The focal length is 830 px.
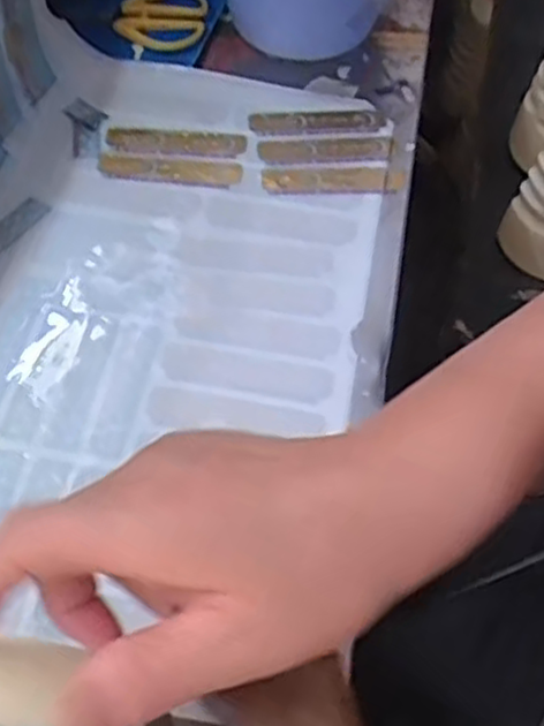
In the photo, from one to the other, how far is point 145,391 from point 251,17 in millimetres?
307

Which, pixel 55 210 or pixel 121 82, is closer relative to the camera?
pixel 55 210

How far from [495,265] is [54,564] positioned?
88.5cm

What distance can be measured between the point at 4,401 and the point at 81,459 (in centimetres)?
5.7

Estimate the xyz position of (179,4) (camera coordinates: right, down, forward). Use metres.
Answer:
(-0.069, -0.264, 0.609)

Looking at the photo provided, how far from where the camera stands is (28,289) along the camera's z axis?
48.5 cm

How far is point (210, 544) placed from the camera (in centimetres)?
23.6

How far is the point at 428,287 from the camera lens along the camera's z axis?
108.2cm

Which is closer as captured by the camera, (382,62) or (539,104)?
(382,62)

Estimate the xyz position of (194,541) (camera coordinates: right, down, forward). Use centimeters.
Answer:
(-2.2, 5.1, 23.6)

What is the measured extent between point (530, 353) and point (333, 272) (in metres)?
0.21

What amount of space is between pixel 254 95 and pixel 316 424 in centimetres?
26.4

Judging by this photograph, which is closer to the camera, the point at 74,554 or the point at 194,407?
the point at 74,554

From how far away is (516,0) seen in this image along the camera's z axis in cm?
117.2

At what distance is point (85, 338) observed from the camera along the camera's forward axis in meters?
0.47

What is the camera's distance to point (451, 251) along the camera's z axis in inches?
41.50

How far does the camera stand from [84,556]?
23.9 cm

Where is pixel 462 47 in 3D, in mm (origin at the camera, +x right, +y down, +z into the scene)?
(330, -545, 1447)

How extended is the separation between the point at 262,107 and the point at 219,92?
0.106ft

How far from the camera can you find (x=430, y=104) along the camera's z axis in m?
1.48

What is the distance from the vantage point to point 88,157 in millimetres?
548

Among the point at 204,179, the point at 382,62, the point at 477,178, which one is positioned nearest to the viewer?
the point at 204,179

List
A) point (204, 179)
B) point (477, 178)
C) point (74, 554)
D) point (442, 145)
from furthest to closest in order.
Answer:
point (442, 145)
point (477, 178)
point (204, 179)
point (74, 554)
